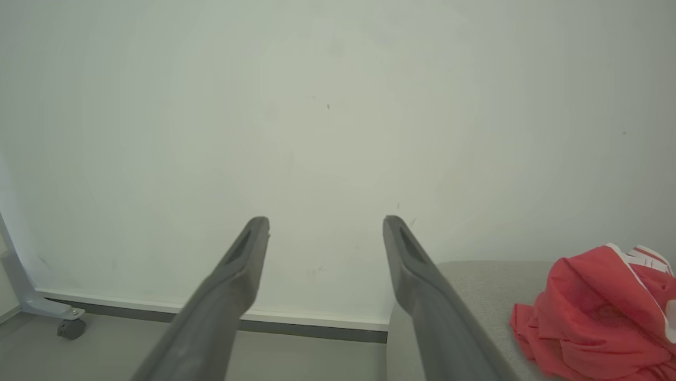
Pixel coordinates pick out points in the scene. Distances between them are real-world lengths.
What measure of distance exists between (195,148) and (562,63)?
73.5 cm

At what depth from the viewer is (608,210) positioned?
561 millimetres

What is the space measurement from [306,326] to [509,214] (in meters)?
0.559

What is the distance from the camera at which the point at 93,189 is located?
0.728m

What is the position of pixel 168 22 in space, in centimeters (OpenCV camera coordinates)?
(-33.5, -33.2, 59.0)

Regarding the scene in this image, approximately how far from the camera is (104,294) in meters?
0.830

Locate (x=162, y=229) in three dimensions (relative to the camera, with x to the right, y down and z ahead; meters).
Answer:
(-0.451, 0.099, 0.732)

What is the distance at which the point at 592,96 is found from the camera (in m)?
0.515

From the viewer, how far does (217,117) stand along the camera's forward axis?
63.1cm

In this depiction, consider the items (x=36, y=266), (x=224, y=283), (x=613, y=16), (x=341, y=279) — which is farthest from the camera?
(x=36, y=266)

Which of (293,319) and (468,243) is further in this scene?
(293,319)

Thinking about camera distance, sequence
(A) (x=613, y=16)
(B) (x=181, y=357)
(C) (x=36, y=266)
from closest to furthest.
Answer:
(B) (x=181, y=357)
(A) (x=613, y=16)
(C) (x=36, y=266)

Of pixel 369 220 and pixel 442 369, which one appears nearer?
pixel 442 369

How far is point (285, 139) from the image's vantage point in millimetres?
624

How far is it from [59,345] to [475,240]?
1.131 m

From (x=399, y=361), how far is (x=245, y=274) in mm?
414

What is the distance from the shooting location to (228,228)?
70.2cm

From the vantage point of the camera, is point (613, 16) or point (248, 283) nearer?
point (248, 283)

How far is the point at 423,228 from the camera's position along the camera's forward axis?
2.071ft

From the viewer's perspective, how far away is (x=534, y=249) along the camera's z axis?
607 millimetres

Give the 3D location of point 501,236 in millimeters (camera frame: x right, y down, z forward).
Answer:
(350, 99, 612)

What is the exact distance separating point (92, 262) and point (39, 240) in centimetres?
18.3

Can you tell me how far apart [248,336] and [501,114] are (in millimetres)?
804
